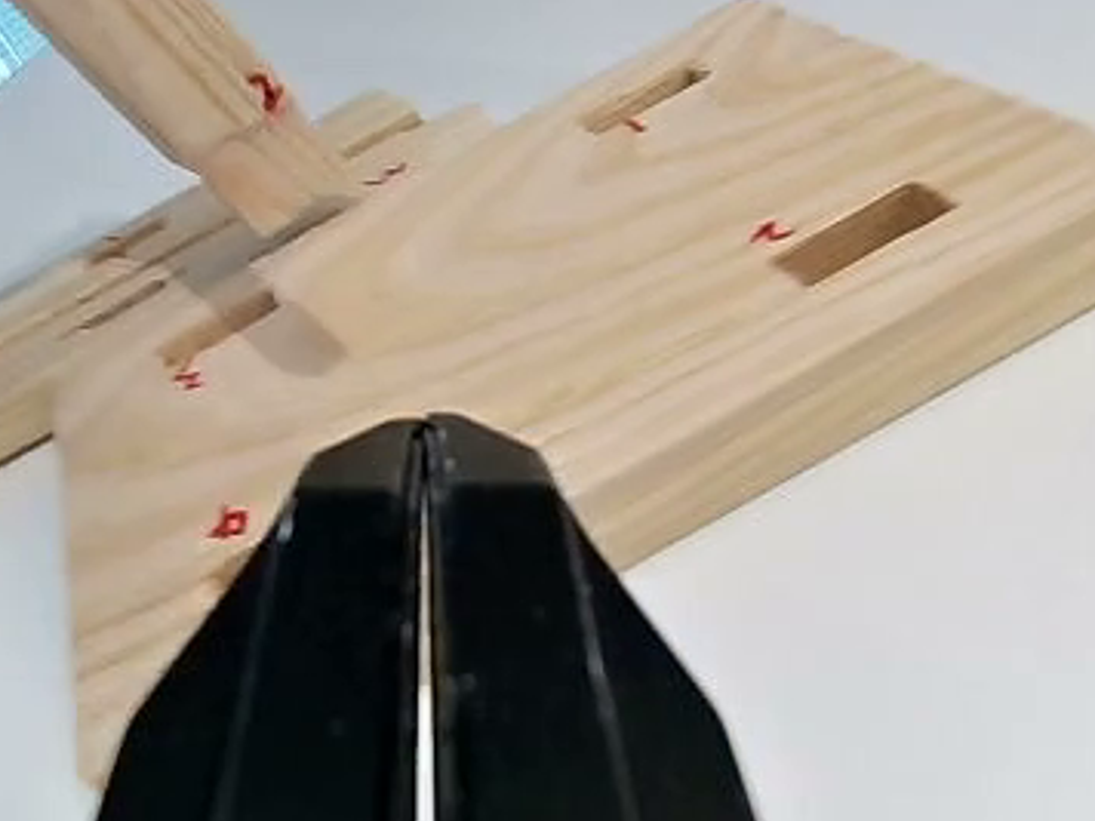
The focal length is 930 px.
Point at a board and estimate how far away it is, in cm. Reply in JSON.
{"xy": [761, 238], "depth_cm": 20.3}
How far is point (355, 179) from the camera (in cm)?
28.6
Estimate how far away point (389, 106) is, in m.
0.328
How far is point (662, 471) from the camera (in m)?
0.179
